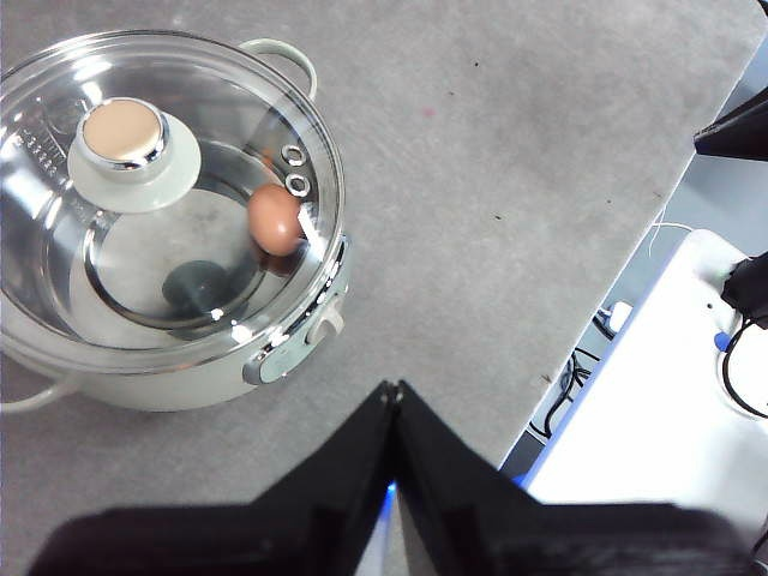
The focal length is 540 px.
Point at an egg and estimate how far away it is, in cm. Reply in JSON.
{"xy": [275, 220], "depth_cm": 41.0}
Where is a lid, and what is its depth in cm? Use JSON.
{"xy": [180, 240], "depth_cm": 45.4}
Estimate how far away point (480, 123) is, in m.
0.572
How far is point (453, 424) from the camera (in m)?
0.461
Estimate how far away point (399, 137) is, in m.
0.550
